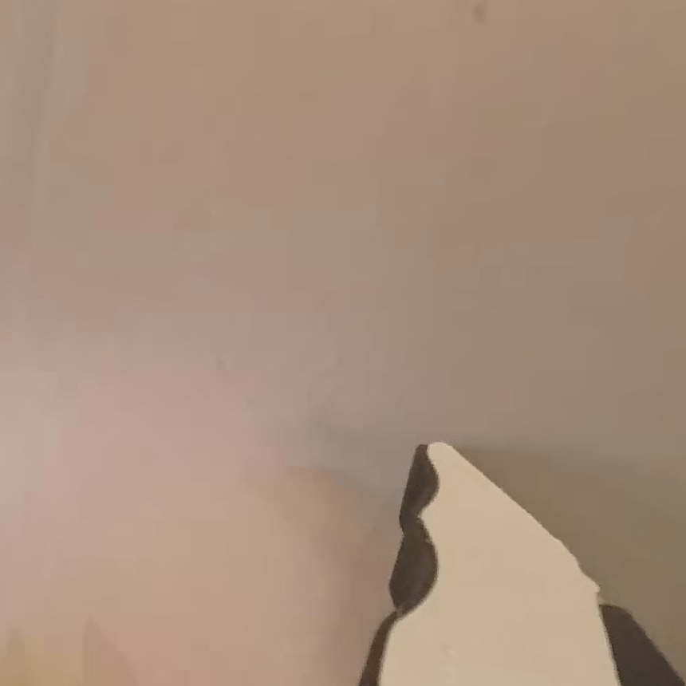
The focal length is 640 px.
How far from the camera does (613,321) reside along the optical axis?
145 mm

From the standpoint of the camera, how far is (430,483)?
0.373ft

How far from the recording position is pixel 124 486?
0.618ft

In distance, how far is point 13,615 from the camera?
0.661ft

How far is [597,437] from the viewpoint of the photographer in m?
0.142

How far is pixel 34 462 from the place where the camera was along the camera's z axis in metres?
0.207

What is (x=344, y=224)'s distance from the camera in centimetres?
17.2

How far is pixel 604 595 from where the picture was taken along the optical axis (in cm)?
13.6

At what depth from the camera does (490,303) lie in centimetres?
15.5
